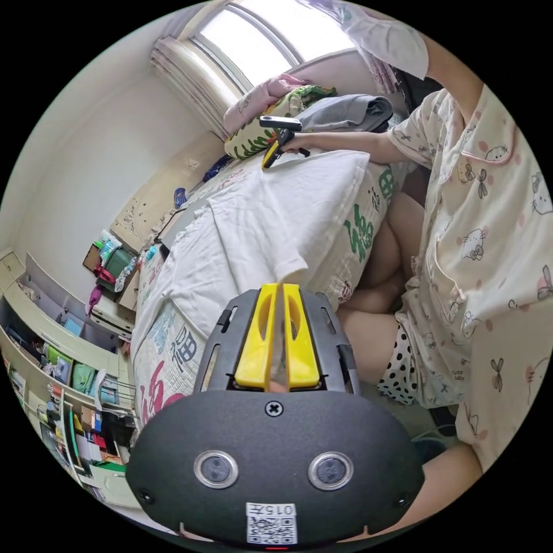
depth from camera for the spot at [232, 261] 16.5 inches
Can you tell me which is farther away, the spot at [222, 243] or the spot at [189, 259]? The spot at [189, 259]
Which of the spot at [171, 225] and the spot at [188, 298] is at the greater distance from the camera? The spot at [171, 225]
Is the spot at [421, 312] at less than 34 inches from the camera? Answer yes or no. Yes
From the camera, how far is the spot at [371, 339]? 15.8 inches
The spot at [232, 261] and the spot at [222, 243]: distance? 4.6 inches
